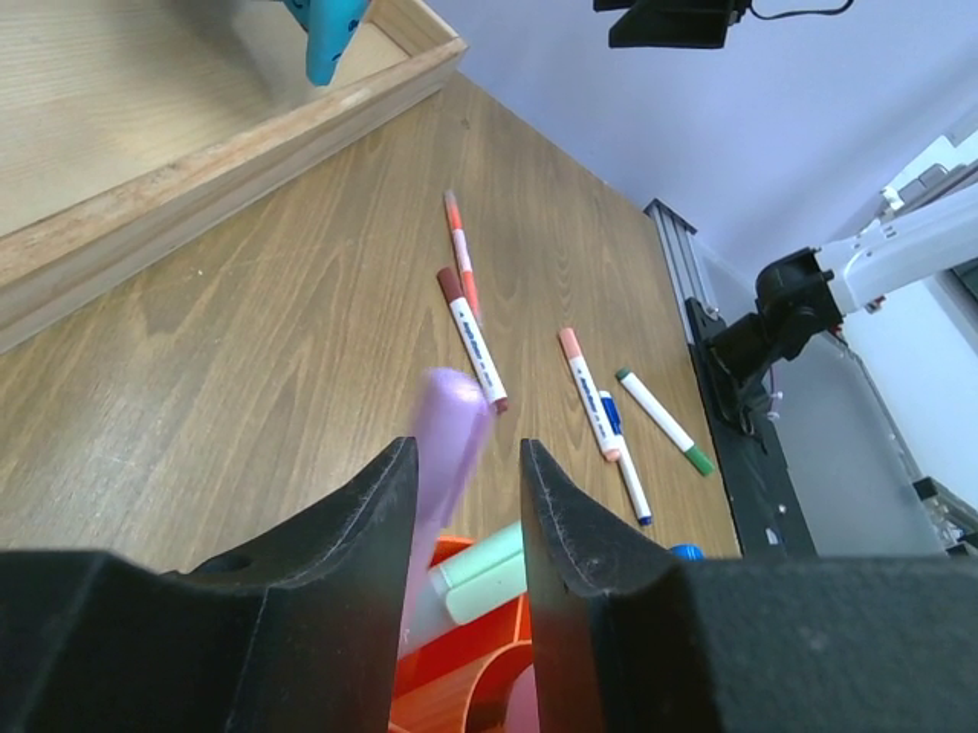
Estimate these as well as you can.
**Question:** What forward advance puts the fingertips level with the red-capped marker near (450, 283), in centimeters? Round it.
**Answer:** 26 cm

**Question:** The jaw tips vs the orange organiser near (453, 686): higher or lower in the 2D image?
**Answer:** higher

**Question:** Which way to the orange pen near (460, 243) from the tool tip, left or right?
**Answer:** left

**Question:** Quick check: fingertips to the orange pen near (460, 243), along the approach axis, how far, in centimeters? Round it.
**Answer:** 32 cm

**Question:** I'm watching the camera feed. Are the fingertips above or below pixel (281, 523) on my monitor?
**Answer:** above

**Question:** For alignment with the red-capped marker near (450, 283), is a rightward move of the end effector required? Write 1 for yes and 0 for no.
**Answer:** 0

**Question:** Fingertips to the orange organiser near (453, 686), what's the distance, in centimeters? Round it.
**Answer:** 7 cm

